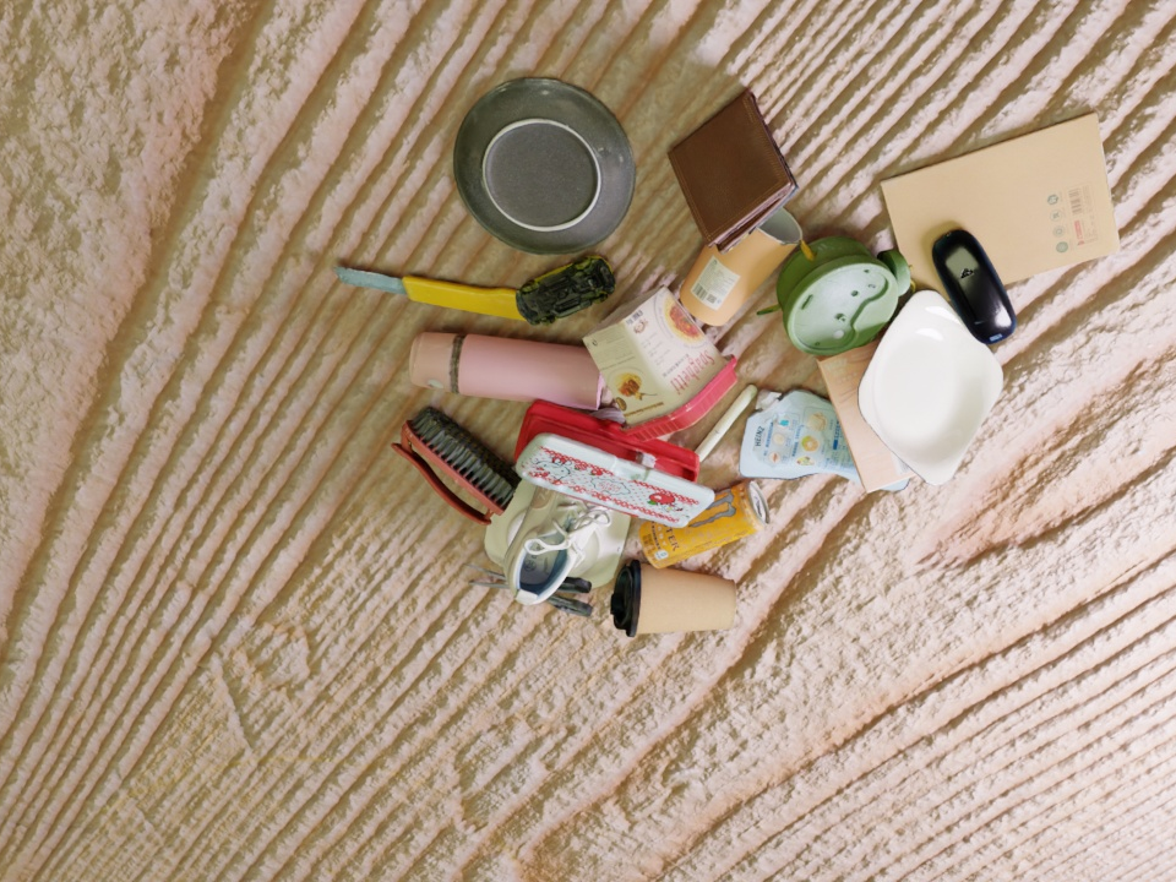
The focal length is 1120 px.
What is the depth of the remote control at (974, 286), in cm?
112.9
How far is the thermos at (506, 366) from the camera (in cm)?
119.2
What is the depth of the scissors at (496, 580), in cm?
136.1
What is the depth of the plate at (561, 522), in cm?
132.5
